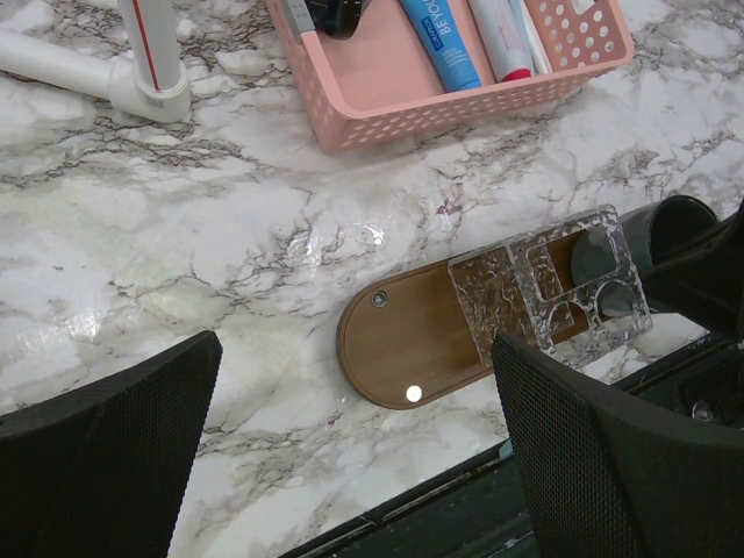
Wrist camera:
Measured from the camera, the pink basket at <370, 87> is 40 cm away.
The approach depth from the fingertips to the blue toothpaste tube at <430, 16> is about 36 cm.
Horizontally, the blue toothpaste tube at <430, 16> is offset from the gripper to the right.
